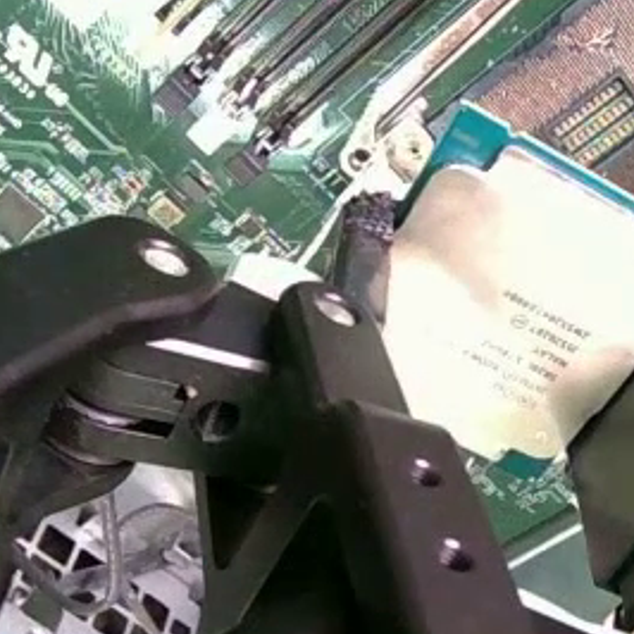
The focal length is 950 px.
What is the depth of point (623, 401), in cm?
15.5
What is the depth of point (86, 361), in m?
0.092
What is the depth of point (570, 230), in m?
0.143
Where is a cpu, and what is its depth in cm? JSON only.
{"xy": [556, 277], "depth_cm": 14.5}
